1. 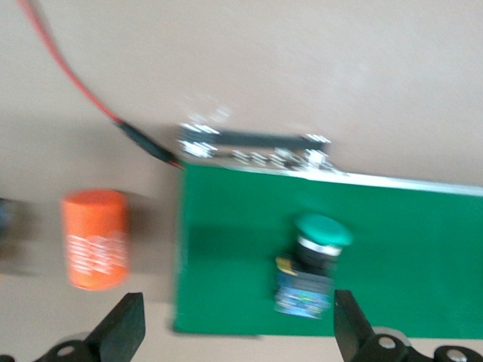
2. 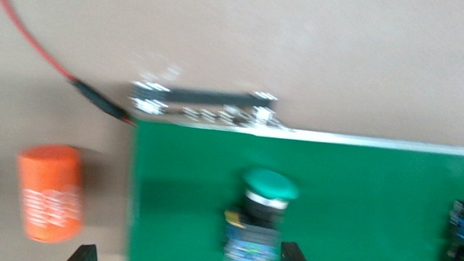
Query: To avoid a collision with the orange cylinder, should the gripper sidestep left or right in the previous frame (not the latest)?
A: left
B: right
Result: B
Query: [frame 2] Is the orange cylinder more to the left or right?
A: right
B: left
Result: B
